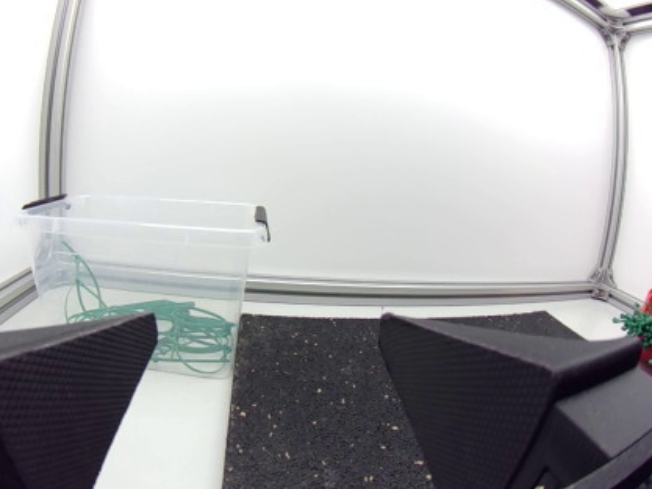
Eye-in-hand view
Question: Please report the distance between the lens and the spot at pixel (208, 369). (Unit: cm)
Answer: Close to 36.0 cm.

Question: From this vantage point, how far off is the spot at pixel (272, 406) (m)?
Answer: The camera is 0.316 m from the spot at pixel (272, 406).

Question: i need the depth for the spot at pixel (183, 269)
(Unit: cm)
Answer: 31.6 cm from the camera.

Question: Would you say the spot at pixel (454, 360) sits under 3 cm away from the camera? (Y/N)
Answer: N.

